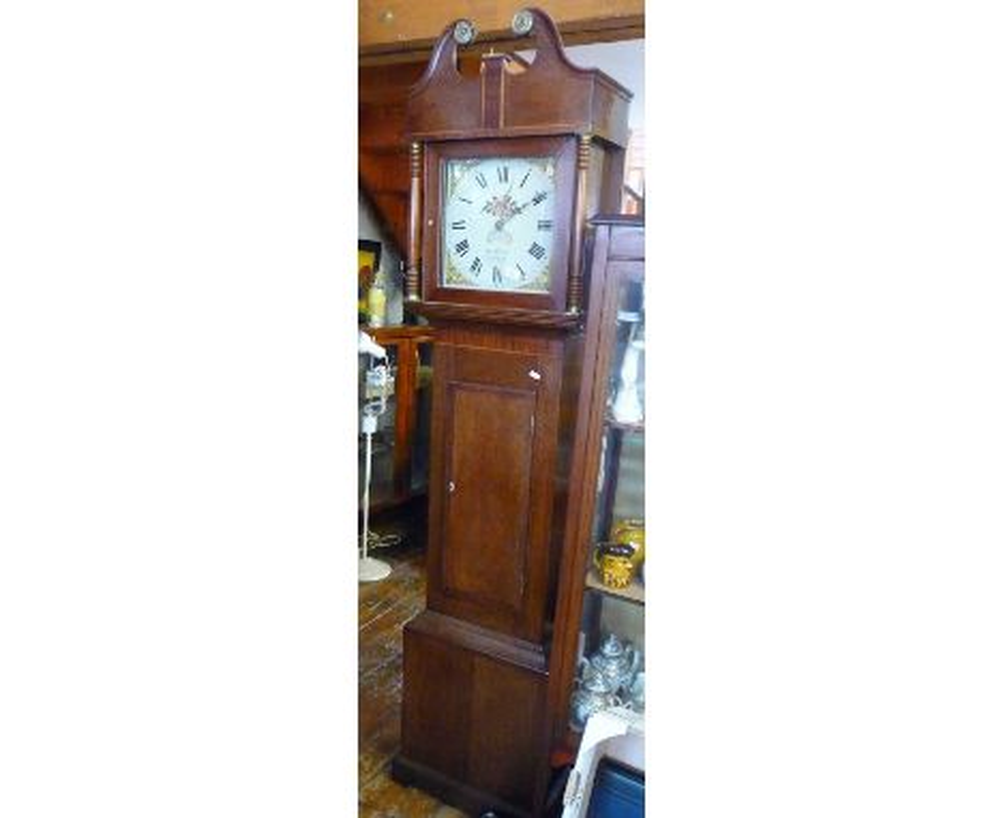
The estimated width of the white painted dial @ <498, 223> is 1 foot.
The estimated depth of the turned wooden column @ <579, 221> from the camera is 7 feet.
